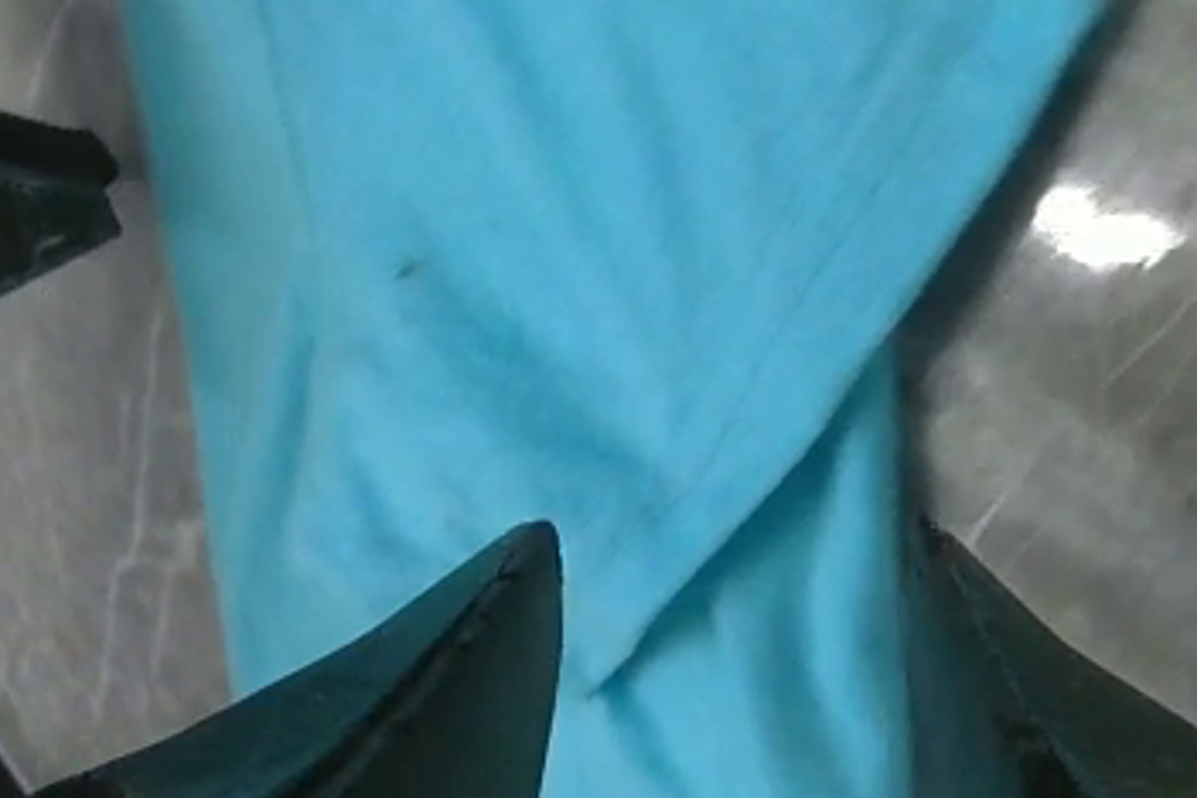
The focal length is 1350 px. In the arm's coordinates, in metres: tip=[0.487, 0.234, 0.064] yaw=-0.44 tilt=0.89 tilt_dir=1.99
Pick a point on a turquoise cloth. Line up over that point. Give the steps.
Turquoise cloth: pixel (588, 56)
Spot straight below the gripper: (961, 449)
Offset right in the image ≈ -0.057 m
Offset up in the image ≈ 0.048 m
Image right, in the arm's axes = (cos(yaw), sin(yaw)) = (cos(-0.44), sin(-0.44)) = (0.905, -0.426)
Image up, in the arm's axes = (-sin(yaw), cos(yaw)) = (0.426, 0.905)
Move = offset right × image right + offset up × image up = -0.057 × (0.905, -0.426) + 0.048 × (0.426, 0.905) = (-0.031, 0.068) m
Target = tip + move = (0.487, 0.234) + (-0.031, 0.068) = (0.456, 0.302) m
Distance to move = √((-0.031)² + 0.068²) = 0.075 m
Lined up to begin with (within 0.02 m)? 0.075 ≥ 0.02, so no
